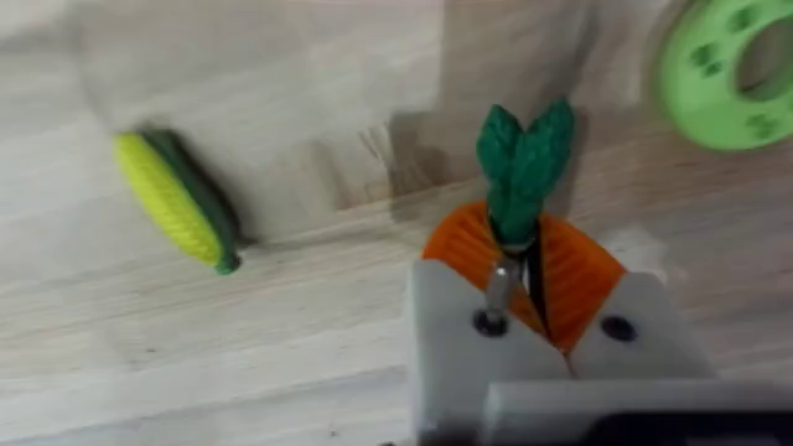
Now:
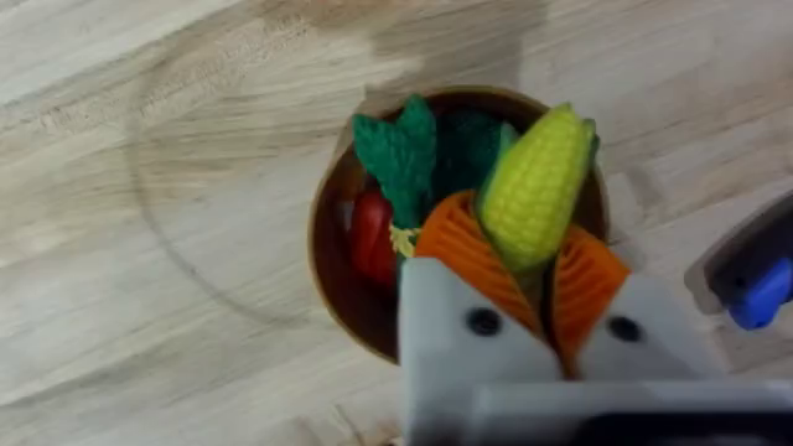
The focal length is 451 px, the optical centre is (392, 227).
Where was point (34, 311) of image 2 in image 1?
out of view
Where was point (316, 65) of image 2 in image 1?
out of view
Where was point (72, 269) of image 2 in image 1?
out of view
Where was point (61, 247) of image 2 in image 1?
out of view
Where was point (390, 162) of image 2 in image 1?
moved
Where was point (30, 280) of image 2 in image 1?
out of view
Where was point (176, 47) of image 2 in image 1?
out of view
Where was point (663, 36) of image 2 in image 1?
out of view
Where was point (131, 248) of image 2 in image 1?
out of view
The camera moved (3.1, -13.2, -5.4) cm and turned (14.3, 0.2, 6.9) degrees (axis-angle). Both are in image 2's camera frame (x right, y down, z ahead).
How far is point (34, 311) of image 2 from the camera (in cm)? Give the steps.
Match in image 1: out of view, so can't triangulate
Depth: about 31.2 cm
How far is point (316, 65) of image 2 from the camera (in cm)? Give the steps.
Match in image 1: out of view, so can't triangulate
Depth: about 30.0 cm
